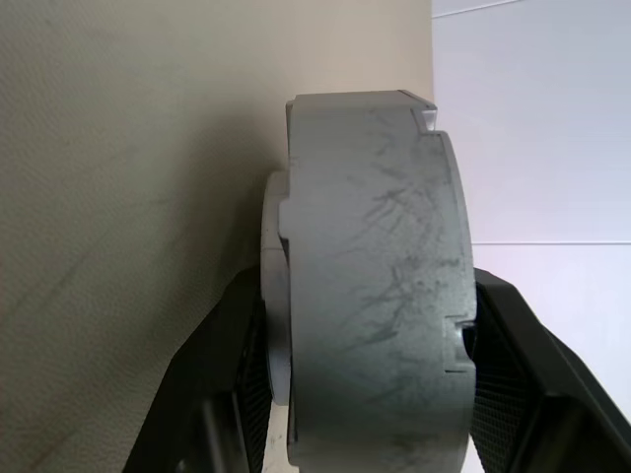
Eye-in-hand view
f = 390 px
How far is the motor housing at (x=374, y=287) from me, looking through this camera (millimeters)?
It's about 62 mm away.
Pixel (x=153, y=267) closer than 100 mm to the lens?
yes
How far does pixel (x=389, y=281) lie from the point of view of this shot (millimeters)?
Roughly 62 mm from the viewpoint.
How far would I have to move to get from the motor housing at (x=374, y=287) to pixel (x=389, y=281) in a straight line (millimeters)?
About 3 mm.
